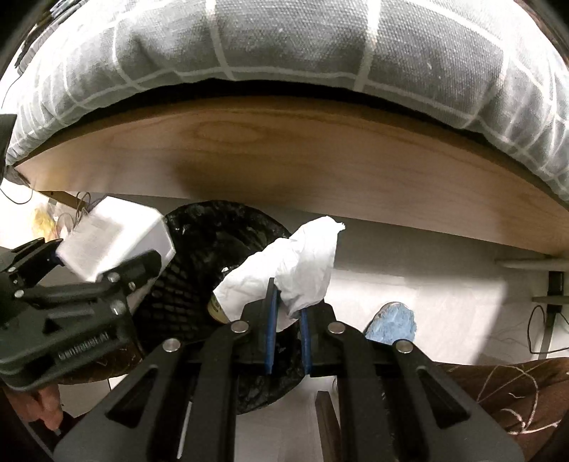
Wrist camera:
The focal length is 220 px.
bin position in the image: (213,256)
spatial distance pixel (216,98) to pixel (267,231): 173 millimetres
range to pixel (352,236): 495 millimetres
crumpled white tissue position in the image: (295,263)
